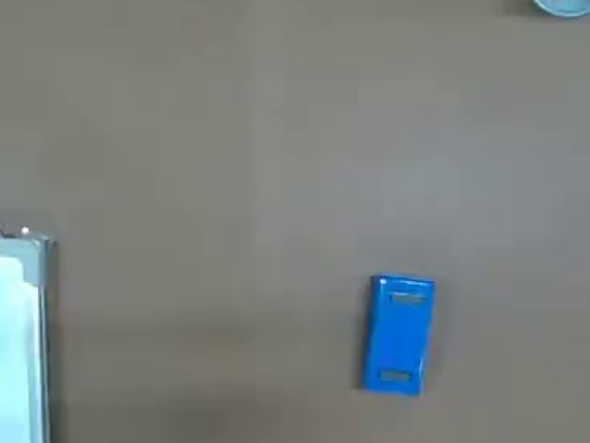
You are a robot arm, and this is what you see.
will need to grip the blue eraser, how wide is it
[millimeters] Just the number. 54
